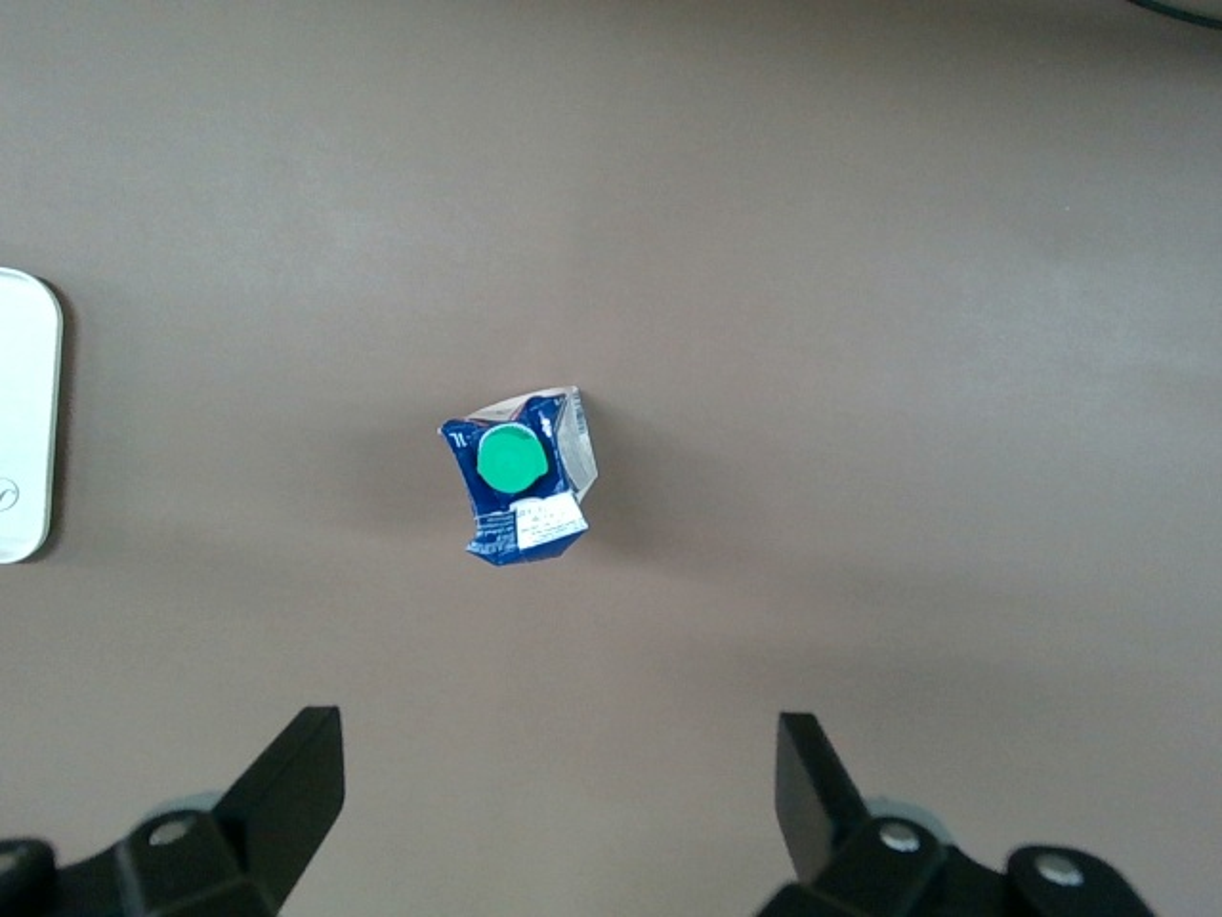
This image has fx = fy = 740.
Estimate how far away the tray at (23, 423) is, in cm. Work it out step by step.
True size ~ 20.8 cm
Opposite edges: (33, 277), (33, 556)
Apparent size = 556 - 277 = 279 px
Distance from the camera = focal length * true size / apparent size = 740 * 20.8 / 279 = 55.2 cm
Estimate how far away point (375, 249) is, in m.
0.54
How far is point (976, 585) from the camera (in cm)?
57.1
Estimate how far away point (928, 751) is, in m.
0.59
